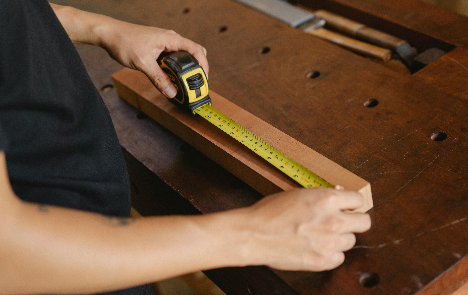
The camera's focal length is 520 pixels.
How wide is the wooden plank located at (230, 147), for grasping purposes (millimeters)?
72mm
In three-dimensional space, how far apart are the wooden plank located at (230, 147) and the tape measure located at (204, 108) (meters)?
0.075m
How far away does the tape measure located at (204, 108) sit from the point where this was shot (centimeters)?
65.3cm
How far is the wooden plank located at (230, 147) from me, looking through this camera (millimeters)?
606mm
